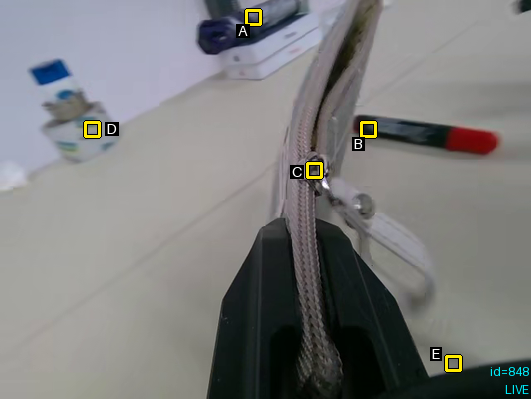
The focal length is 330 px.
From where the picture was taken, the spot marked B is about 31 cm away.
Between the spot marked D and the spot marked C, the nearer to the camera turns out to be the spot marked C.
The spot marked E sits 14 cm from the camera.
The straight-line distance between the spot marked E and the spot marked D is 53 cm.
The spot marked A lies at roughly 55 cm from the camera.
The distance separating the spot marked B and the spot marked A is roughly 36 cm.
